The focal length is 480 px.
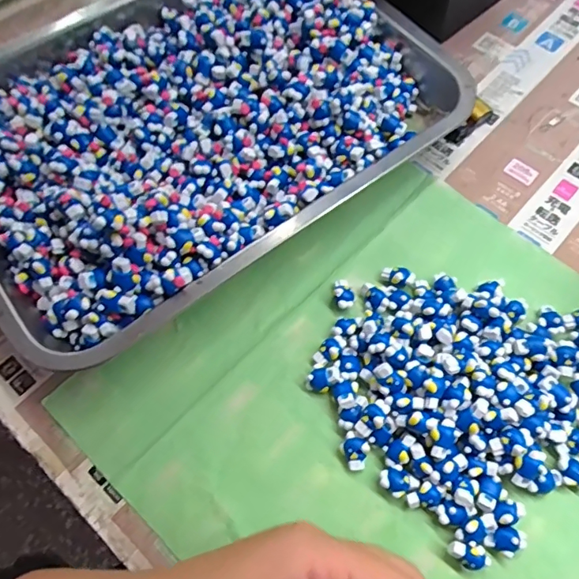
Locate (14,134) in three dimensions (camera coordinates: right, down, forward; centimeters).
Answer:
(-18.0, -10.0, 34.0)

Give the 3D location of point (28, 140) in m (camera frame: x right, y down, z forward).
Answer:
(-0.161, -0.091, 0.320)

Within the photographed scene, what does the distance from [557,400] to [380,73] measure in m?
0.268

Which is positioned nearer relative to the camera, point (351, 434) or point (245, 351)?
point (351, 434)

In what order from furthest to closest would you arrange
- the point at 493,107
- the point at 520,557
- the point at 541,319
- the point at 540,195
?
the point at 493,107
the point at 540,195
the point at 541,319
the point at 520,557

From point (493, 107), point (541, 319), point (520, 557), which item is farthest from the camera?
point (493, 107)

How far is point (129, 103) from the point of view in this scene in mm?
353

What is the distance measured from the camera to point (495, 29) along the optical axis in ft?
1.399

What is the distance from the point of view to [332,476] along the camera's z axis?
267mm

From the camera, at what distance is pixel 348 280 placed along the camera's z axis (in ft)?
1.050

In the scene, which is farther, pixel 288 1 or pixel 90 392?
pixel 288 1

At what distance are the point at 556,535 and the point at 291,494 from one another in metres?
0.149

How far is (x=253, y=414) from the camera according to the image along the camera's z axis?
0.290 m

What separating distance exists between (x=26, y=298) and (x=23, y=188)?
0.242 feet

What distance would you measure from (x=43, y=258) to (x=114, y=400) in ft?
0.313

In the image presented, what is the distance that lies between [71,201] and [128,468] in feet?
0.517

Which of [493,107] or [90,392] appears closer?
[90,392]

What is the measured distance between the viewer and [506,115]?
384 millimetres

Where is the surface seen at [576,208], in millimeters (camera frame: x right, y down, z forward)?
(210, -59, 340)

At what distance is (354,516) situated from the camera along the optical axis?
10.08 inches

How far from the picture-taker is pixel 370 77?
13.92 inches

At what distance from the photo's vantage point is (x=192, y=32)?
36.6 centimetres

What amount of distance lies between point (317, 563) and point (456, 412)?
5.19 inches
